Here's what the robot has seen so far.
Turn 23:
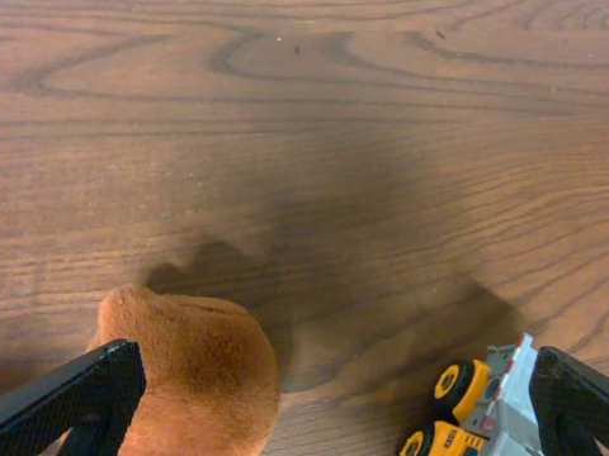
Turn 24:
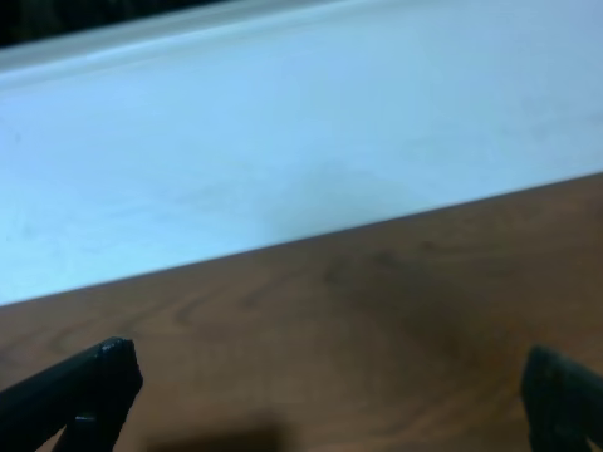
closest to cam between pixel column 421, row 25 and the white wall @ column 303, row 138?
Pixel column 421, row 25.
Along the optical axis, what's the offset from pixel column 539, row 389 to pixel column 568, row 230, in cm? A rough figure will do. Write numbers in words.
Fifty-four centimetres.
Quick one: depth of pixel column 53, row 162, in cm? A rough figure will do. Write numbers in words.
Fifty-four centimetres.
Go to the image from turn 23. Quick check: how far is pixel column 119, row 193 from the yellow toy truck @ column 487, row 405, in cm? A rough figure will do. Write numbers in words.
Twenty-five centimetres.
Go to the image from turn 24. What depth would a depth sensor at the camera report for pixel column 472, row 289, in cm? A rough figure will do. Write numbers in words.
Fifty-nine centimetres.
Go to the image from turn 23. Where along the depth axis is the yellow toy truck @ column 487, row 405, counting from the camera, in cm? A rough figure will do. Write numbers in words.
Nineteen centimetres.
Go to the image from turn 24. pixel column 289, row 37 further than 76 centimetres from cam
No.
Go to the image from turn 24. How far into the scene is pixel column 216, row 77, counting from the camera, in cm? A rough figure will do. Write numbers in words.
Forty-nine centimetres.
